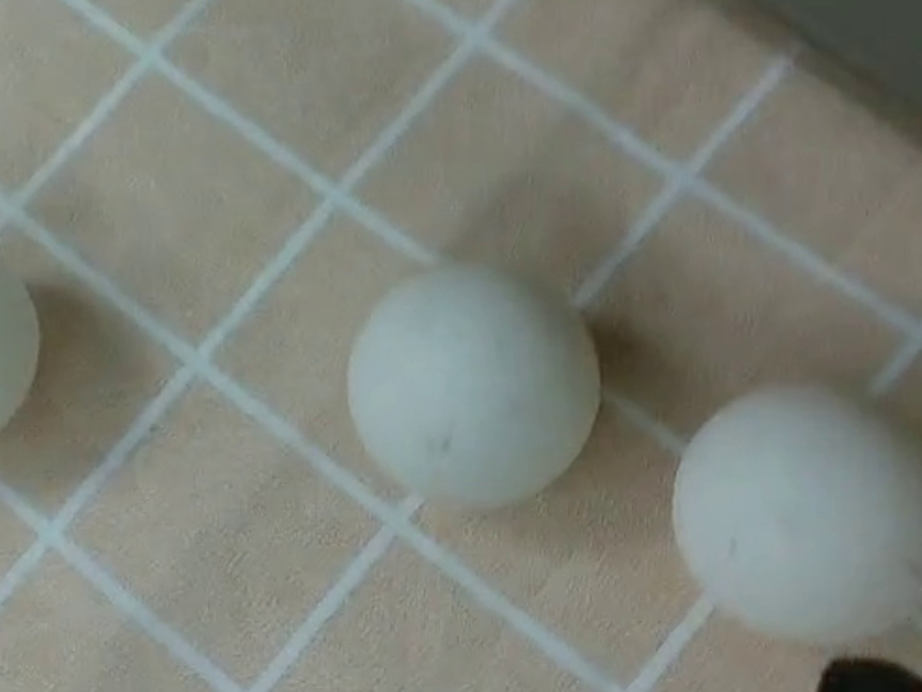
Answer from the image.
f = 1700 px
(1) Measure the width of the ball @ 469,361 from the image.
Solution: 0.038m
